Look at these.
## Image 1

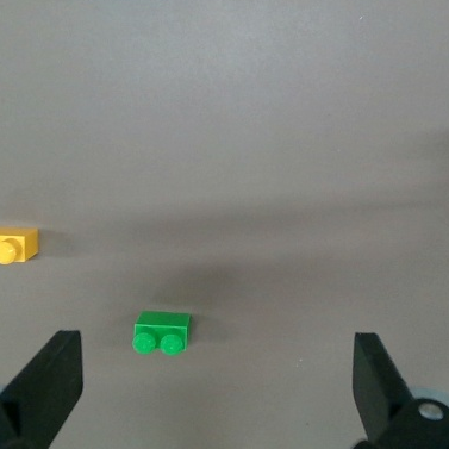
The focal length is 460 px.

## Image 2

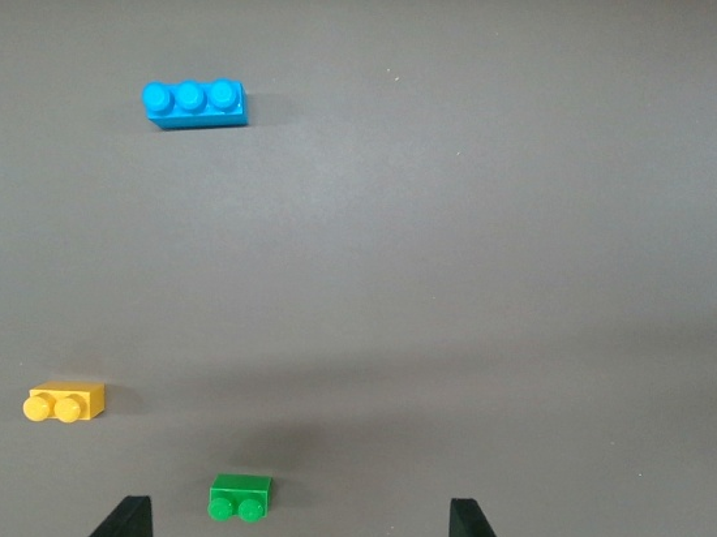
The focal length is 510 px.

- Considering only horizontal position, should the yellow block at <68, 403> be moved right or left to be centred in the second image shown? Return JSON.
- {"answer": "right"}
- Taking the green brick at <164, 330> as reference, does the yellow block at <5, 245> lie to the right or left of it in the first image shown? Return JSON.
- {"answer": "left"}
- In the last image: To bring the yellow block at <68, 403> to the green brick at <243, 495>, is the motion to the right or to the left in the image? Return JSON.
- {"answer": "right"}
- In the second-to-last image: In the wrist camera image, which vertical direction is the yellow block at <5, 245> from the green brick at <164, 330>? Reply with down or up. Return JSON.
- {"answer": "up"}
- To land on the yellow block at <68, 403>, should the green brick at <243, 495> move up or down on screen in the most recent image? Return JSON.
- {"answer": "up"}
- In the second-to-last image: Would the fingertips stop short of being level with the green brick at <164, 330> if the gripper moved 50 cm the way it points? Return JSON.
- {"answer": false}
